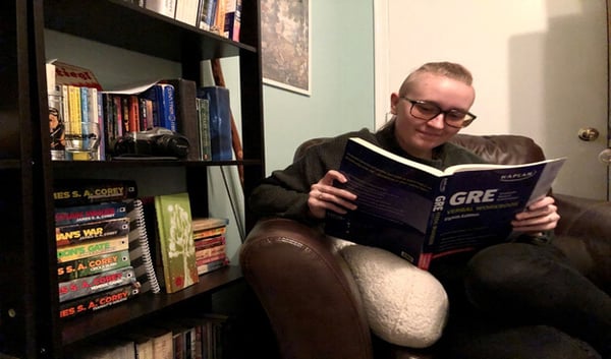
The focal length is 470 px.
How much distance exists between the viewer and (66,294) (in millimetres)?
909

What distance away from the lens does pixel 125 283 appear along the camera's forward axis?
104 centimetres

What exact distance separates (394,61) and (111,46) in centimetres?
150

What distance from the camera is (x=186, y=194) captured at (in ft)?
3.93

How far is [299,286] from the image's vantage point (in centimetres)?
84

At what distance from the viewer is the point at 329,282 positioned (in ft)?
2.74

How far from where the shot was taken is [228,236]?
1.58 meters

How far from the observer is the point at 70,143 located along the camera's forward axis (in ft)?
3.00

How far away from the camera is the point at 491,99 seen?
2162mm

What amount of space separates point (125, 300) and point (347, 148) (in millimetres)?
592

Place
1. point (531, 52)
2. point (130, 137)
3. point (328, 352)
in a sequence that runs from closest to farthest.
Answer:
point (328, 352) → point (130, 137) → point (531, 52)

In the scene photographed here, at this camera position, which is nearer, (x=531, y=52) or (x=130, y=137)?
(x=130, y=137)

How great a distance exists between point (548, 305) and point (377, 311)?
304 mm

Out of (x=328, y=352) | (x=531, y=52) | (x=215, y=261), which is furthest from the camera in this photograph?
(x=531, y=52)

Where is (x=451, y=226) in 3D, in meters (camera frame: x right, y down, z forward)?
(0.28, 0.09, 0.91)

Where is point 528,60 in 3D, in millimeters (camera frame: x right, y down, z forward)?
(982, -526, 2078)

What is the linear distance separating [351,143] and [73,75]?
650mm

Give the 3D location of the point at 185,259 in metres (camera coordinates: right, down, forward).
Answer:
(-0.29, 0.20, 1.16)

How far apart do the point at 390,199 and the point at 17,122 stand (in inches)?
25.4

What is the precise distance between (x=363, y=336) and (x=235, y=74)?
41.6 inches

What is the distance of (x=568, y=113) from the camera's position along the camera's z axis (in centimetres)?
202
